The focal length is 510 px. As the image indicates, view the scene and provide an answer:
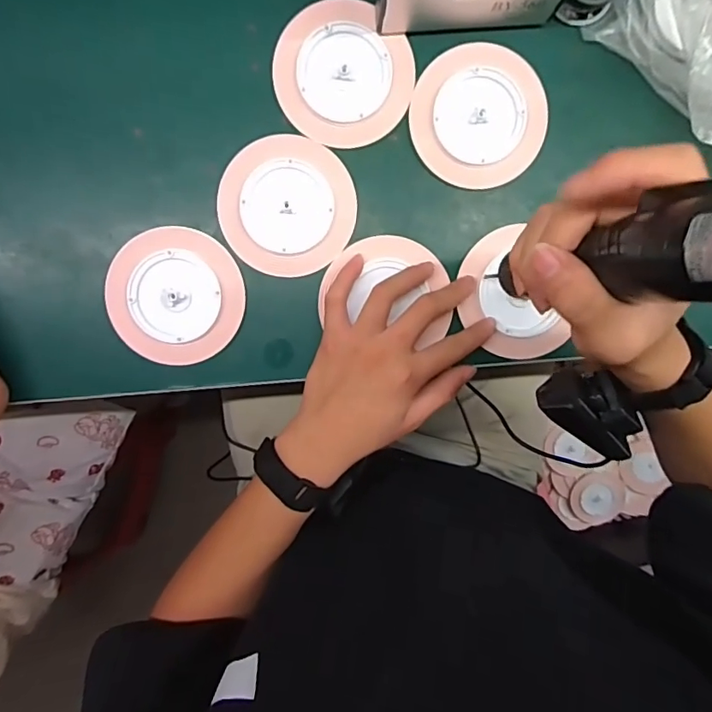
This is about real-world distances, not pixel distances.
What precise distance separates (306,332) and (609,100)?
29.1cm

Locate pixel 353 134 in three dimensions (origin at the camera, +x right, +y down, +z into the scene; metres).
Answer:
(-0.002, -0.165, 0.380)

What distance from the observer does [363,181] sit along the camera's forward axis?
1.268ft

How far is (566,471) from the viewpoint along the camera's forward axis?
0.959 meters

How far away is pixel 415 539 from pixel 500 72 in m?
0.352

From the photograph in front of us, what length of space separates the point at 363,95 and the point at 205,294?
189mm

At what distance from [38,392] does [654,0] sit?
1.748 feet

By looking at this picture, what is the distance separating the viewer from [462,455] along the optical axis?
1.902 ft

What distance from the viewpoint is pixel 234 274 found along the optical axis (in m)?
0.387

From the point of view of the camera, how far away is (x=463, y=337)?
1.224 ft

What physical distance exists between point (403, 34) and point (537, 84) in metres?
0.105

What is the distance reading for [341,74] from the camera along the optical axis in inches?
14.62

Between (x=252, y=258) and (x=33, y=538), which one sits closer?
(x=252, y=258)

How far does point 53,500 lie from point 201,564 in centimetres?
27.3

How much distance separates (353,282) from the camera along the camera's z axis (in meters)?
0.382

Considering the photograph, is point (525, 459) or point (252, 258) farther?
point (525, 459)

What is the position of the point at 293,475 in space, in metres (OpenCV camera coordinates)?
(-0.045, 0.087, 0.373)

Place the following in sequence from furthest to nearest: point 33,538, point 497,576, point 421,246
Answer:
point 33,538 → point 421,246 → point 497,576

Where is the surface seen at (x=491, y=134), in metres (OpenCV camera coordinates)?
(0.101, -0.165, 0.381)

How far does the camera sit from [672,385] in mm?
289

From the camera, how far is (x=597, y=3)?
361 millimetres

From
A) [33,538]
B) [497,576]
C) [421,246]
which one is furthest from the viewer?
[33,538]
